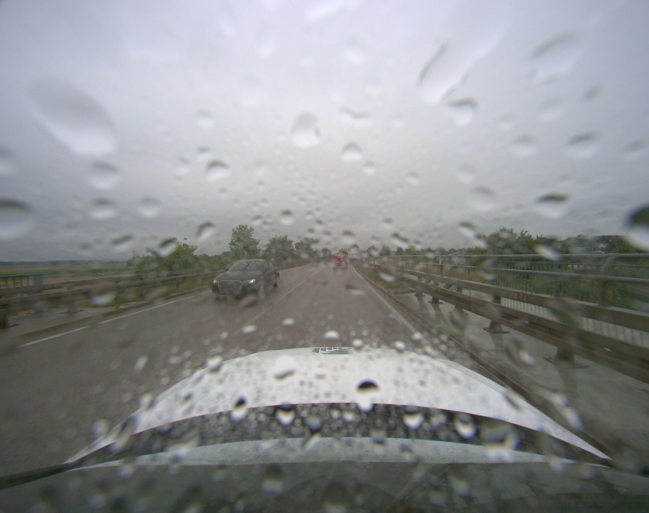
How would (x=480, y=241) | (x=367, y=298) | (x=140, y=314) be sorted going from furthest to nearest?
(x=480, y=241) > (x=367, y=298) > (x=140, y=314)

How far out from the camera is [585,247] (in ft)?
261

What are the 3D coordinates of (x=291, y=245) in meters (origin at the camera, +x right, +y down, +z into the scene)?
(-6.64, -1.63, 43.07)

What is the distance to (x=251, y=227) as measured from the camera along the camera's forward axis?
2914 cm

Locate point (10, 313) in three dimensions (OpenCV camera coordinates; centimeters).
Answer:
(-646, 118, 493)

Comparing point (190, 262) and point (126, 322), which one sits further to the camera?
point (190, 262)

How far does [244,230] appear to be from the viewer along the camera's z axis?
28384 millimetres

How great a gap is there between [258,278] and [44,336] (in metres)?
5.60

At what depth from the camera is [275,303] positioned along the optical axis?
807 cm

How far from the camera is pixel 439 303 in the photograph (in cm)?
698

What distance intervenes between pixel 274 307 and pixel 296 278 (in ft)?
32.9

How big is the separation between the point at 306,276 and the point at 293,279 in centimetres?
265

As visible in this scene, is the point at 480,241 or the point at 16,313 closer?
the point at 16,313

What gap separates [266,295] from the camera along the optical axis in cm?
971

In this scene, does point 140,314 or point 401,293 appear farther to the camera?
point 401,293

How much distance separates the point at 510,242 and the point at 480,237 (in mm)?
13080

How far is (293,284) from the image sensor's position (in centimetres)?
1350

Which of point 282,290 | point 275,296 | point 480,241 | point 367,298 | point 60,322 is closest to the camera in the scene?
point 60,322

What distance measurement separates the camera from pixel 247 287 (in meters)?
9.34

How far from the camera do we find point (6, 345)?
4378 mm

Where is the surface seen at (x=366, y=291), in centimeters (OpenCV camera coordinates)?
(169, 160, 1088)

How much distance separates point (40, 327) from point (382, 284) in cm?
1132

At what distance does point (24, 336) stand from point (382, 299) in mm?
8832
